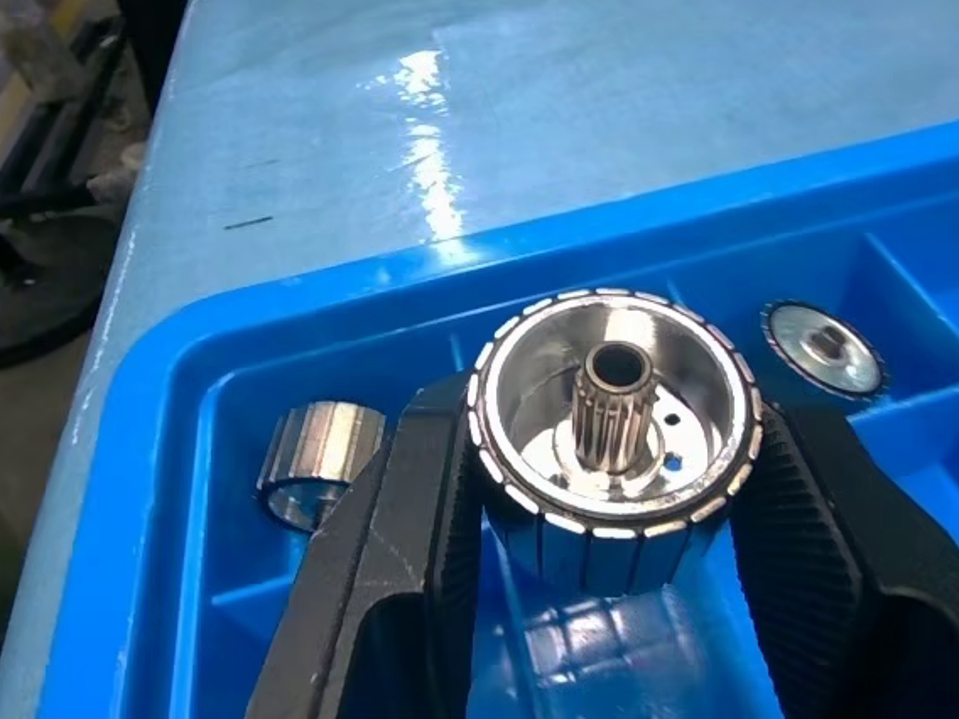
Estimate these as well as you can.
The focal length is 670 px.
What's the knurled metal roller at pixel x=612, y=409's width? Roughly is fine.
3 cm
